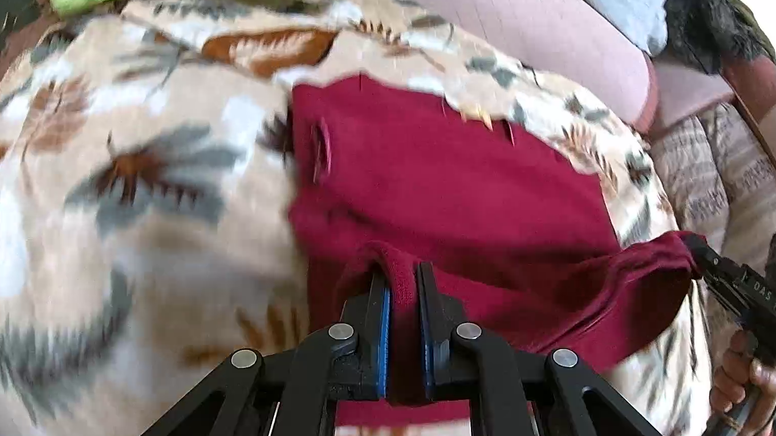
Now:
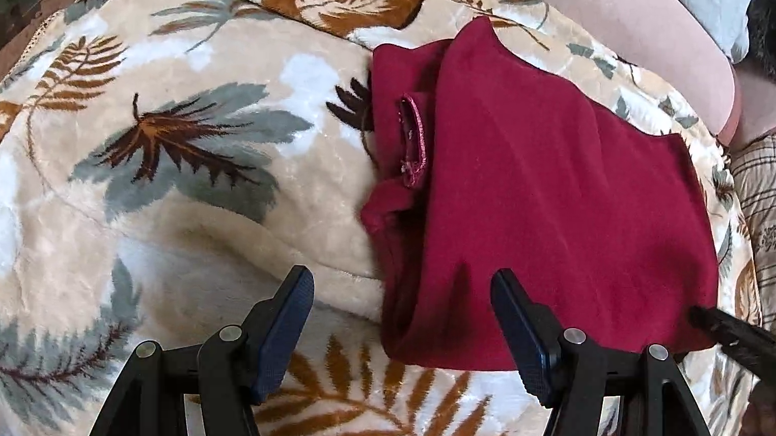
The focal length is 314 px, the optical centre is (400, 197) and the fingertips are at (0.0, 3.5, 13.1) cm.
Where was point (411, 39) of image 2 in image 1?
[321, 77]
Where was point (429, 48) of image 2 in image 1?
[335, 86]
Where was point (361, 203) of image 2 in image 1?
[286, 213]
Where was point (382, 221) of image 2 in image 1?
[304, 225]
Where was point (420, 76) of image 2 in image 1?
[328, 108]
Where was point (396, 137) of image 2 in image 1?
[311, 157]
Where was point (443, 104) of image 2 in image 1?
[347, 130]
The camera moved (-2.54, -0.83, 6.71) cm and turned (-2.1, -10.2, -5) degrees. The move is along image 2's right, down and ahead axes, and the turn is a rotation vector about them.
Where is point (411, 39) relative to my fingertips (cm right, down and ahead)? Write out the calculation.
Match in image 1: (321, 77)
Lens distortion: too large to triangulate
Depth by eye ≈ 25.5 cm
Right of the camera ≈ 1.0 cm
Down from the camera ≈ -14.1 cm
Offset = (right, down, depth) − fingertips = (1.0, -14.1, 25.5) − (0.0, 3.5, 13.1) = (1.0, -17.6, 12.4) cm
Between the fingers? no
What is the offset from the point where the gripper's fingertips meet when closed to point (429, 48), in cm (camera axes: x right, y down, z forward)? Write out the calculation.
Match in image 1: (335, 86)
Lens distortion: too large to triangulate
Depth by eye ≈ 22.9 cm
Right of the camera ≈ 2.3 cm
Down from the camera ≈ -11.9 cm
Offset = (right, down, depth) − fingertips = (2.3, -11.9, 22.9) − (0.0, 3.5, 13.1) = (2.3, -15.4, 9.8) cm
Between the fingers? no
